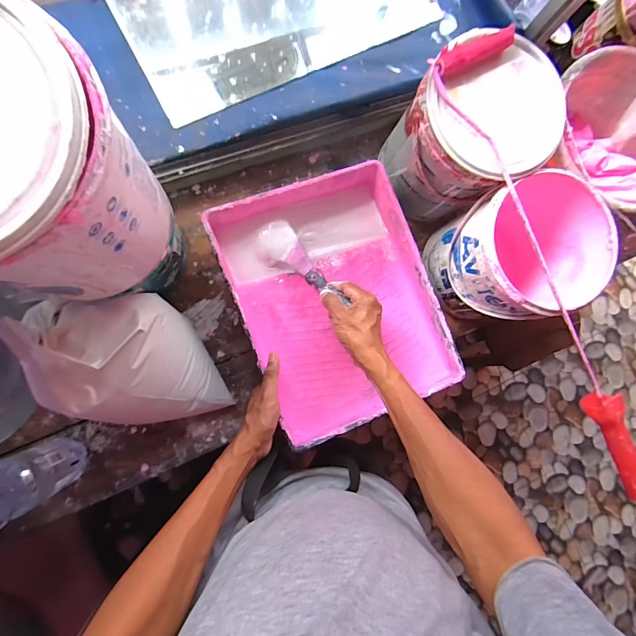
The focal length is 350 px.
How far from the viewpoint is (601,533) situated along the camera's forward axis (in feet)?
4.840

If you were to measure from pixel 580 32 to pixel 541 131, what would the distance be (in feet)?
1.149

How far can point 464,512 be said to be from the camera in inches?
13.40

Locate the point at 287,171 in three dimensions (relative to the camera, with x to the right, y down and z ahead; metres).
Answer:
(-0.051, -0.249, 0.600)

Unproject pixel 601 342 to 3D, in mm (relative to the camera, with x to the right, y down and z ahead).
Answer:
(1183, 100, 1481)

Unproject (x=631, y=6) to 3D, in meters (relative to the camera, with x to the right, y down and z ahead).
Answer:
(0.461, -0.459, 0.522)

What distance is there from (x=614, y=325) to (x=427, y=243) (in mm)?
1428

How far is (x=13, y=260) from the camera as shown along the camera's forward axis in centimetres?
21.2

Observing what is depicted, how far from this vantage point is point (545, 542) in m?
1.445

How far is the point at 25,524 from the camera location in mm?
502

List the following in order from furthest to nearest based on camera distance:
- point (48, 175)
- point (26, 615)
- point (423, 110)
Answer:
point (26, 615)
point (423, 110)
point (48, 175)

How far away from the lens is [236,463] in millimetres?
409

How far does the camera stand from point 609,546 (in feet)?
4.847

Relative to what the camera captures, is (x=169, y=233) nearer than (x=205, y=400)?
Yes

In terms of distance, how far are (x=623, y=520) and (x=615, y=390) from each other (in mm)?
540

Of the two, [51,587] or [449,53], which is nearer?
[449,53]

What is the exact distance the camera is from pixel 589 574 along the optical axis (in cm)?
146.0

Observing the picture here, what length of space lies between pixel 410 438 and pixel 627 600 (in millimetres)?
1947

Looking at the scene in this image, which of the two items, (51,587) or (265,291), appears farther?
(51,587)

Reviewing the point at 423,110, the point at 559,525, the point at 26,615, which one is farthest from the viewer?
the point at 559,525

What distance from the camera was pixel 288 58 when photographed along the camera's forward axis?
1.847ft

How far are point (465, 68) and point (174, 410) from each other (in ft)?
1.860

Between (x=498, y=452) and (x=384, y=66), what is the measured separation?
1402 millimetres
